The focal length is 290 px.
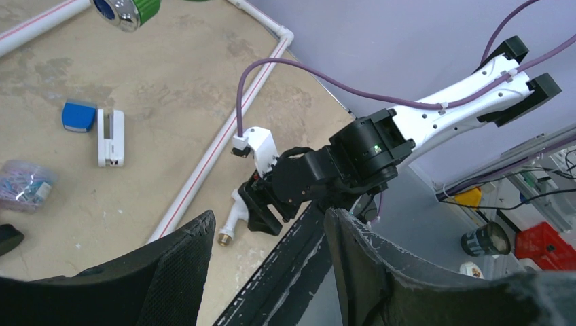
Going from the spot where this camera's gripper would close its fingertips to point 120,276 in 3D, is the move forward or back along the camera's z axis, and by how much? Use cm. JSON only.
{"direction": "back", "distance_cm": 8.5}

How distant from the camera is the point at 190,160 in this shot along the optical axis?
557mm

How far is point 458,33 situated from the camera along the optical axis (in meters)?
0.649

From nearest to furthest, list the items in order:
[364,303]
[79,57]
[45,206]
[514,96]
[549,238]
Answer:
[364,303]
[514,96]
[45,206]
[79,57]
[549,238]

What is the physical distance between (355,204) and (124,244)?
0.475 metres

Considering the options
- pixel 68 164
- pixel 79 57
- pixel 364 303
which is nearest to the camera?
pixel 364 303

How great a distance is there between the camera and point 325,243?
0.607 m

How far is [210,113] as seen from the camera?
24.62 inches

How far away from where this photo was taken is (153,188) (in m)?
0.501

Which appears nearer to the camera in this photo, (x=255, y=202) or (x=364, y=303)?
(x=364, y=303)

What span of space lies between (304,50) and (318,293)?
0.683 m

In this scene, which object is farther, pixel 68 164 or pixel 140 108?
pixel 140 108

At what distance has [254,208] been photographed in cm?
45.0

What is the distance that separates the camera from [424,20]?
67.0 cm

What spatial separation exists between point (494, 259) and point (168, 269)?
997 mm

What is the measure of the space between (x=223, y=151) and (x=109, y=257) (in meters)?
0.272

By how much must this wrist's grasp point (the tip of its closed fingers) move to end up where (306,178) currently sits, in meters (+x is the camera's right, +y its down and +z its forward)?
(0.023, -0.010, 0.185)

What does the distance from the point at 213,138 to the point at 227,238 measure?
212 mm

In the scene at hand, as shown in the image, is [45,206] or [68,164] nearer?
[45,206]

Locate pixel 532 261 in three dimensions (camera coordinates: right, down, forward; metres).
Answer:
(1.926, 0.764, 2.317)

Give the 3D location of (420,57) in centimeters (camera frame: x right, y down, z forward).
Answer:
(31.7, -26.9, 72.0)

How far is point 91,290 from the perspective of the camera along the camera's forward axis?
0.051m

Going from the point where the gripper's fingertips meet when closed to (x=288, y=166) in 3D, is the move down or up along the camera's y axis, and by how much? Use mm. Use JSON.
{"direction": "up", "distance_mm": 24}

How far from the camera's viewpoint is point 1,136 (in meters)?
0.429

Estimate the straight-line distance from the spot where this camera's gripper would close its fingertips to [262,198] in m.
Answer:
0.297

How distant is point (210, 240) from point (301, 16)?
2.769ft

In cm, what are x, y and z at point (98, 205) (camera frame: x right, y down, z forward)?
(-30.2, 6.1, 44.9)
